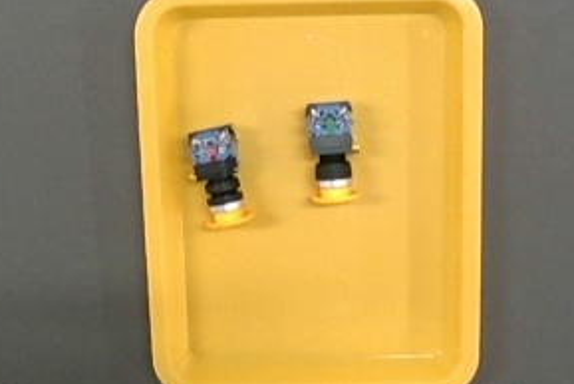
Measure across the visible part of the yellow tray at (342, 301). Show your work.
True span ≈ 26.3 cm
Edge pixels: (143, 191), (479, 191)
Apparent span = 479 − 143 = 336 px
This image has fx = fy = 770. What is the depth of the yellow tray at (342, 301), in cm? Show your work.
Depth = focal length × true span ÷ apparent span = 770 × 26.3 ÷ 336 = 60.3 cm
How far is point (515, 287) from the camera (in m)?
0.638
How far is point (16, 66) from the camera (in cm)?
62.7
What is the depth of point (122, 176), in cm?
63.7
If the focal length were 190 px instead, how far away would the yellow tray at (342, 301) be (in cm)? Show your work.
Depth = focal length × true span ÷ apparent span = 190 × 26.3 ÷ 336 = 14.9 cm
